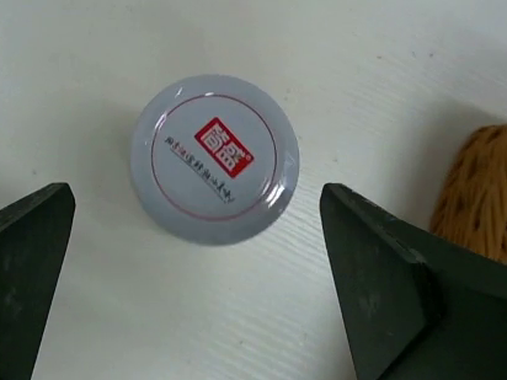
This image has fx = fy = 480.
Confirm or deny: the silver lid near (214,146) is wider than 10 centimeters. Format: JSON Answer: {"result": false}
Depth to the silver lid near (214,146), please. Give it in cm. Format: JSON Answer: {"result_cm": 16.9}
